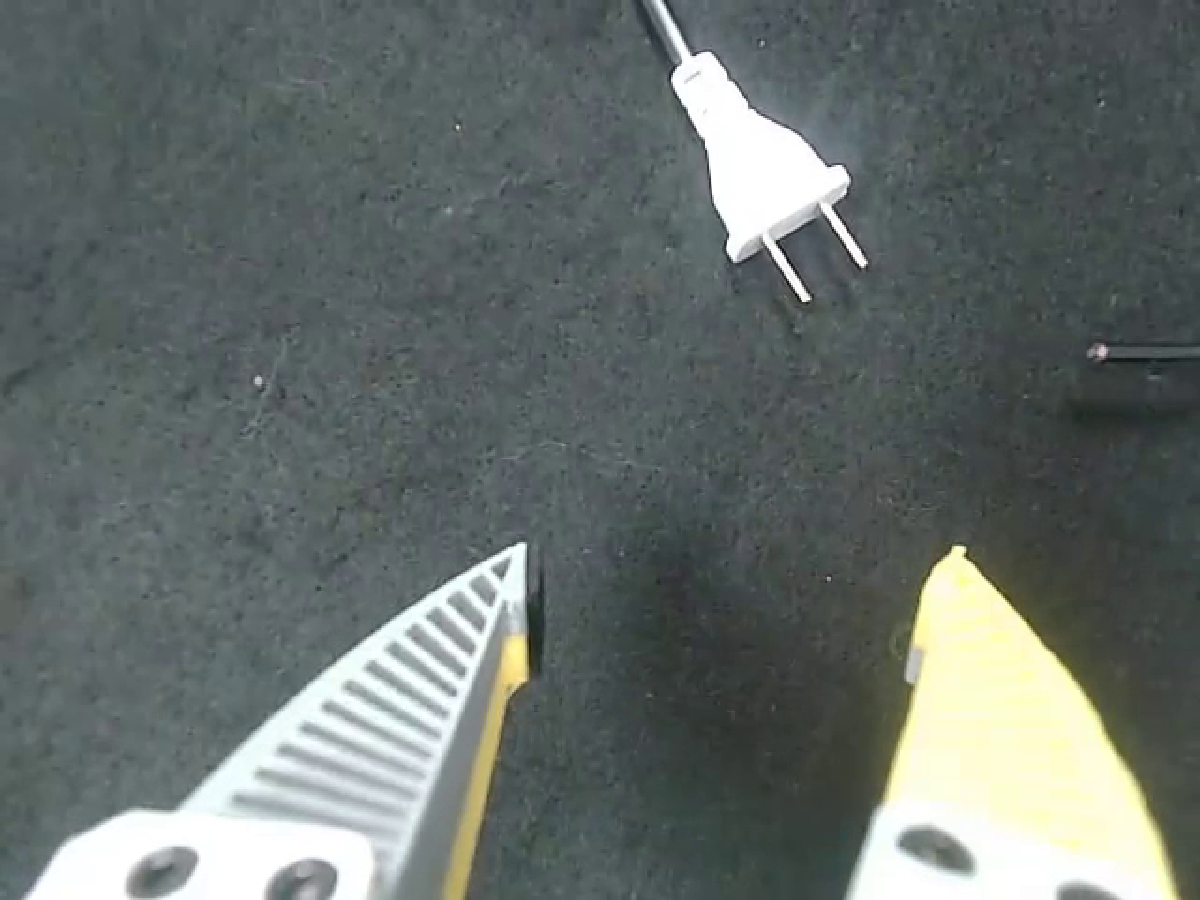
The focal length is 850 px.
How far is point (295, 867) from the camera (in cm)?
7.2
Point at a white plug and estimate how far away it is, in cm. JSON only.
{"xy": [773, 186], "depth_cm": 15.8}
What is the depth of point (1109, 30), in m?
0.173
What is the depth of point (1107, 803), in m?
0.078
